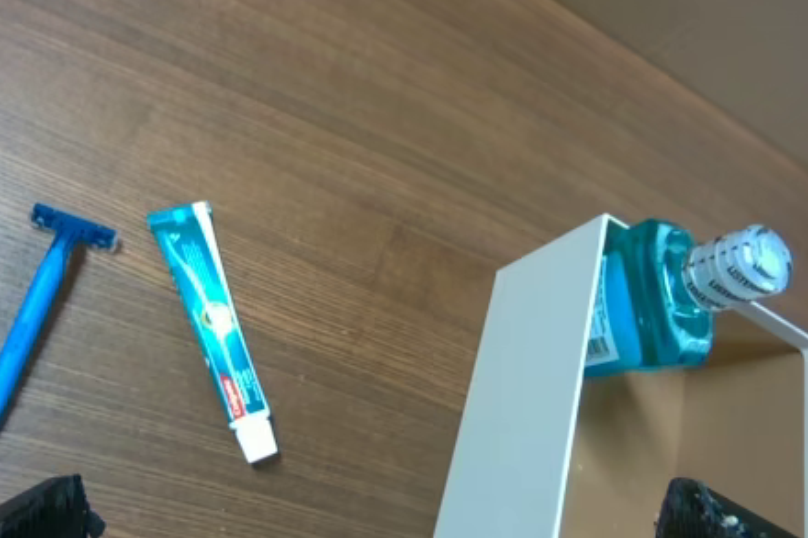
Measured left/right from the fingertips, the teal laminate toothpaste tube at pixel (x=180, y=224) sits 0.11m to the left.
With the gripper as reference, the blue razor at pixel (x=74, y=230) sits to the left.
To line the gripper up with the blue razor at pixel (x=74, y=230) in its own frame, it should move 0.15m to the left and 0.03m down.
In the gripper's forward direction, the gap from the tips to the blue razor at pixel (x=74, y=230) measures 0.21m.
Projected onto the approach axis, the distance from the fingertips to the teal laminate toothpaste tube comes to 0.24m.
